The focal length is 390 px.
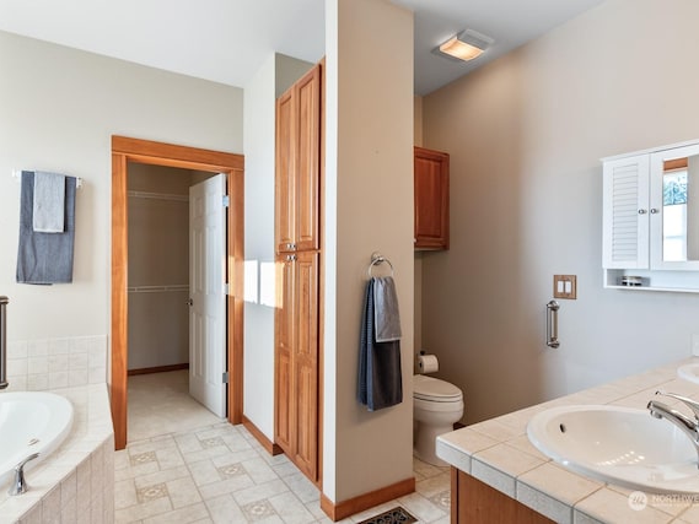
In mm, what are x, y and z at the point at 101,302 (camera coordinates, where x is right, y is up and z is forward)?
(-1704, -279, 2620)

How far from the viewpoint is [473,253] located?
9.47ft

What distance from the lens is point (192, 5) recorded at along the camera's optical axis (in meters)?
2.16

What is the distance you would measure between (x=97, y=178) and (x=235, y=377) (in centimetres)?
177

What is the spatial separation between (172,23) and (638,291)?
300 cm

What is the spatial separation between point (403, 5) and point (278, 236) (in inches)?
59.7

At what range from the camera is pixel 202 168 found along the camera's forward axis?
305cm

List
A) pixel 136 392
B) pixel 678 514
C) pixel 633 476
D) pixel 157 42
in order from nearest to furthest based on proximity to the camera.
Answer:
1. pixel 678 514
2. pixel 633 476
3. pixel 157 42
4. pixel 136 392

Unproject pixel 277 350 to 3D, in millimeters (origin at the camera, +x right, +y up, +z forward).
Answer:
(-491, -596, 2624)

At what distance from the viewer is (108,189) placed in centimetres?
264

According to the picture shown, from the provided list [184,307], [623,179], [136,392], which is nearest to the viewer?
[623,179]

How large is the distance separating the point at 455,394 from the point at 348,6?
2.28 meters

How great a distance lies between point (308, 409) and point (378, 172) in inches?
54.0

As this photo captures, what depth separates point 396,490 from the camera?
6.98 feet

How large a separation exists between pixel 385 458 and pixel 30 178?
8.82 feet

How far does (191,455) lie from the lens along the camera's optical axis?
255 centimetres

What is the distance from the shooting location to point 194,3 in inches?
84.1

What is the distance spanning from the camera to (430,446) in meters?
2.56

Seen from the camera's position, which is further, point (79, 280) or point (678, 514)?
point (79, 280)

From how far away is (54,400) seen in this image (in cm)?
214

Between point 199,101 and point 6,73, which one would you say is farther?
point 199,101

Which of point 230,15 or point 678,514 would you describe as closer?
point 678,514

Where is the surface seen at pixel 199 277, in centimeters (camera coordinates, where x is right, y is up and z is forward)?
(-140, -15, 359)
